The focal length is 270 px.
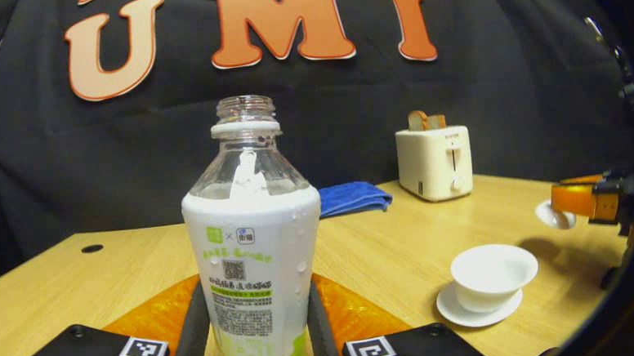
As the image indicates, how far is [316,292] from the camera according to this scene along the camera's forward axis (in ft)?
0.38

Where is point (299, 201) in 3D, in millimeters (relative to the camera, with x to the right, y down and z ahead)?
(-6, 9, 90)

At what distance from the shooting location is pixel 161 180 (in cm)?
56.5

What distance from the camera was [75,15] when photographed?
1.174 feet

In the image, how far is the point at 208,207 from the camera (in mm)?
81

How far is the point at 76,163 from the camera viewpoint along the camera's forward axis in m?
0.46

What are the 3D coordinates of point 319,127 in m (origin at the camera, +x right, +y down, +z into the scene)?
(0.008, -0.146, 0.664)

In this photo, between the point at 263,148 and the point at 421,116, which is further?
the point at 421,116

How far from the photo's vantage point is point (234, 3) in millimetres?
499

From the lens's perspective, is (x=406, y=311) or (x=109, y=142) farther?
(x=109, y=142)

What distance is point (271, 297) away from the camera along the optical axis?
0.09 meters

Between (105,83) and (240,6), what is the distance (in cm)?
42.1

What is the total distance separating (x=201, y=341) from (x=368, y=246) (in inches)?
14.04

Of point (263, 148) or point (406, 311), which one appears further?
point (406, 311)

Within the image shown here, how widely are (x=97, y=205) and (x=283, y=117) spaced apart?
1.870 ft

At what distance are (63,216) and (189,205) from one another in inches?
29.98

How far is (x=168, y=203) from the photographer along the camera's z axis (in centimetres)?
58.5
